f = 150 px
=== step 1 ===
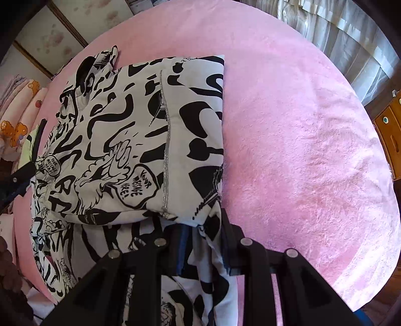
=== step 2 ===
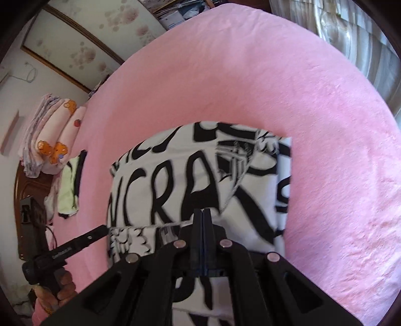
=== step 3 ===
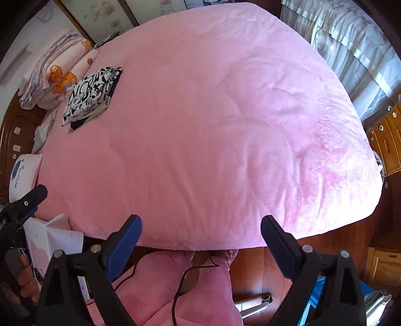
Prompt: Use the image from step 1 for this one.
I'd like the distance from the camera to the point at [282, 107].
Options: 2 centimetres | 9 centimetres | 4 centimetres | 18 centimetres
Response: 18 centimetres

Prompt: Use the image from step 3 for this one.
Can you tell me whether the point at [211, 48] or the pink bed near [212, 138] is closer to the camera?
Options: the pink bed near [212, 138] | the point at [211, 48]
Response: the pink bed near [212, 138]

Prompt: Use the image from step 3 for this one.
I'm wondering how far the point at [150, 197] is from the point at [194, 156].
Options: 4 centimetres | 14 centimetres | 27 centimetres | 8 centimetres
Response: 14 centimetres

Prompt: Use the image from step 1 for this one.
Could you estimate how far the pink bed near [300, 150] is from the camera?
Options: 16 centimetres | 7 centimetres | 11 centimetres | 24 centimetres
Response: 16 centimetres

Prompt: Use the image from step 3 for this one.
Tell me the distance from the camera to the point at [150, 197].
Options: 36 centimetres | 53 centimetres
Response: 36 centimetres

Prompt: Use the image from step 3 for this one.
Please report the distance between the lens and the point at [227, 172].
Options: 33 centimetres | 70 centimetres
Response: 33 centimetres

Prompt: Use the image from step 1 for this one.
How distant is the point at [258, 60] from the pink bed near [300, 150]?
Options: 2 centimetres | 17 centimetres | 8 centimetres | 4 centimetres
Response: 17 centimetres

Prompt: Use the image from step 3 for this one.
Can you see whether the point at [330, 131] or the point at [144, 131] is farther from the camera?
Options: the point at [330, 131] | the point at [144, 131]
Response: the point at [144, 131]

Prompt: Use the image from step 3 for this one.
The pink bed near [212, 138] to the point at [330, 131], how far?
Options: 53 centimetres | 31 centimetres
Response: 31 centimetres

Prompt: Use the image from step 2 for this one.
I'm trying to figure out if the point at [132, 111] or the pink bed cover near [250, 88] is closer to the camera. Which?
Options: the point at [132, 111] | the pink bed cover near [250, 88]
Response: the pink bed cover near [250, 88]

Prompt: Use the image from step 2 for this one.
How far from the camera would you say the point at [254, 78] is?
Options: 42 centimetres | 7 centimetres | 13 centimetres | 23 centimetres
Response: 23 centimetres

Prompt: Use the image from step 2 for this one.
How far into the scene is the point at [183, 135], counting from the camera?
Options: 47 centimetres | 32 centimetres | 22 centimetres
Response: 22 centimetres

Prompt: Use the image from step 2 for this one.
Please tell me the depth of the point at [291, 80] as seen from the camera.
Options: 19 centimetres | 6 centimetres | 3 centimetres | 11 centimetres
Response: 19 centimetres

